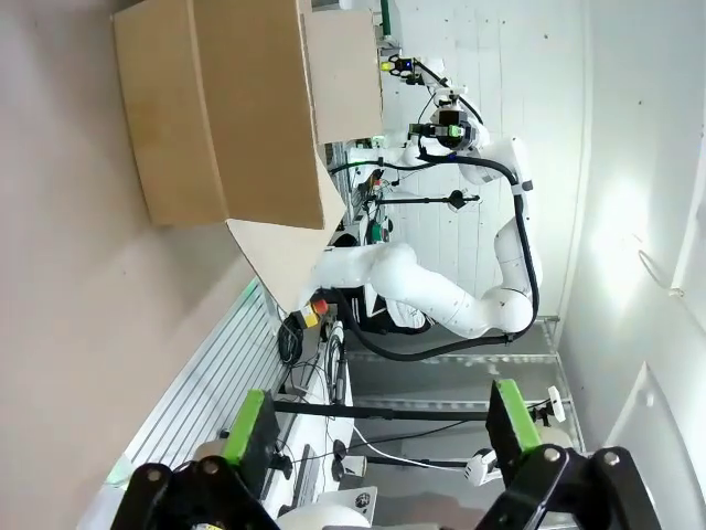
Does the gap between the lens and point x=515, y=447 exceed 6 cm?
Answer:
Yes.
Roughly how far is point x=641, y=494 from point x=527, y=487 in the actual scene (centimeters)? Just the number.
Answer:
3.1
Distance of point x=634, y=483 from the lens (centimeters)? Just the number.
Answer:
7.0
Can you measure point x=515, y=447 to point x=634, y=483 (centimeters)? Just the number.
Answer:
3.8
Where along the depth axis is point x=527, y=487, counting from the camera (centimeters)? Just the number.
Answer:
7.8
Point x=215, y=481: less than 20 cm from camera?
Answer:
Yes.
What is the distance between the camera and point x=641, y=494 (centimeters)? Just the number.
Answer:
6.6
